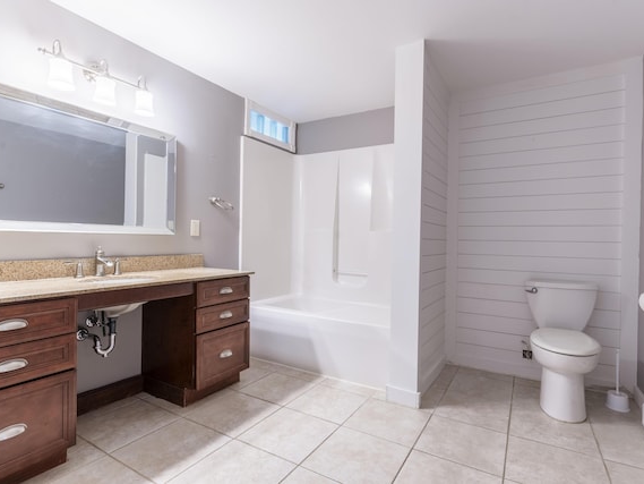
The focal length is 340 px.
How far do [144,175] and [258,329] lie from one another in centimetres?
146

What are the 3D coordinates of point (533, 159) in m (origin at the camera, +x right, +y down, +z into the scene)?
(1.60, -0.62, 2.54)

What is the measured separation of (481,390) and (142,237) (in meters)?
2.51

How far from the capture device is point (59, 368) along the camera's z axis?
145cm

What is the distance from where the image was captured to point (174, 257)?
2437 millimetres

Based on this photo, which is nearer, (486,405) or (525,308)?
(486,405)

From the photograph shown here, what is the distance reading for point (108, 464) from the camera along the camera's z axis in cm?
155

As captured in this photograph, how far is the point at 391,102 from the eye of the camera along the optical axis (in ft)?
10.1

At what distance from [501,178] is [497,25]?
1.11m

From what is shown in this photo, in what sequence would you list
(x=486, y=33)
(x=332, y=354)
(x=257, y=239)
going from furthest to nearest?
(x=257, y=239), (x=332, y=354), (x=486, y=33)

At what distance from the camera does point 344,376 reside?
247cm

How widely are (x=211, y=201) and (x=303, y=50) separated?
1.29 m

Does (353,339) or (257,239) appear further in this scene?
(257,239)

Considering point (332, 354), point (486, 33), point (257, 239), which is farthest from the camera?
point (257, 239)

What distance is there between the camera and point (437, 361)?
2.60 meters

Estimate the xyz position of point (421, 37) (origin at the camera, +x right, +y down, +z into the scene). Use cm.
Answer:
(61, -124, 207)

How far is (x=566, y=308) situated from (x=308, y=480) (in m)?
1.94

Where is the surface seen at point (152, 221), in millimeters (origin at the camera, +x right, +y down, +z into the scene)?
(-1130, -136, 2321)

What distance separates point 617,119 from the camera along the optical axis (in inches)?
89.8

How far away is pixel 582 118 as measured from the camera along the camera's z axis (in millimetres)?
2381

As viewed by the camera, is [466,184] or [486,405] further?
[466,184]

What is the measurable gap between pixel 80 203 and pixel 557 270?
315 centimetres

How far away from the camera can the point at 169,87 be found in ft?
7.95
